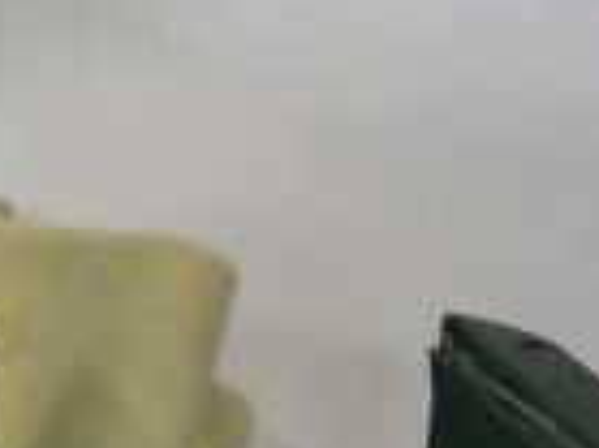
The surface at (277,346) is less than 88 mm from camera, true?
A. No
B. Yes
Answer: A. No
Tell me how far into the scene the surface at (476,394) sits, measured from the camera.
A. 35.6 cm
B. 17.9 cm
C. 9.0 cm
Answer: C. 9.0 cm
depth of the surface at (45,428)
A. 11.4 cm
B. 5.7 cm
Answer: A. 11.4 cm
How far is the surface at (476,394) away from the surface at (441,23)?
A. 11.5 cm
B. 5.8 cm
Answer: A. 11.5 cm
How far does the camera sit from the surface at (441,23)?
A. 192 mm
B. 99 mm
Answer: A. 192 mm
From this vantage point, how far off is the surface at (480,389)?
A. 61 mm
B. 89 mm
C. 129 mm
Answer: B. 89 mm
